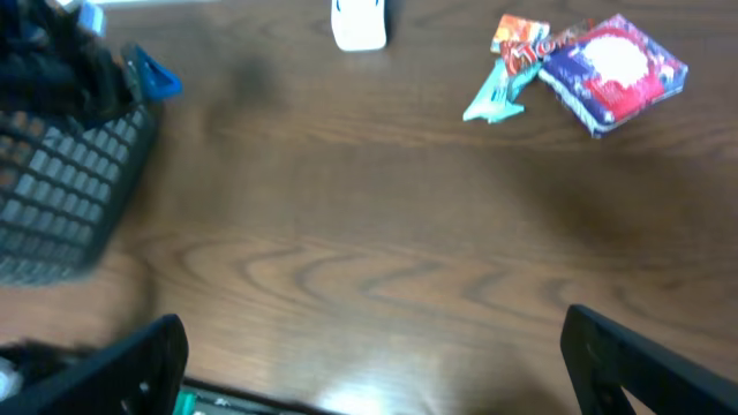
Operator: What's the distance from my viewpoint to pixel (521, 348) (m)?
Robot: roughly 0.444 m
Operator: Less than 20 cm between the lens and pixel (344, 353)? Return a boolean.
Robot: false
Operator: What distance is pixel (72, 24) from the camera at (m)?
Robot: roughly 0.390 m
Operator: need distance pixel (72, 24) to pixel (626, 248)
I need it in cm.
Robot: roughly 68.0 cm
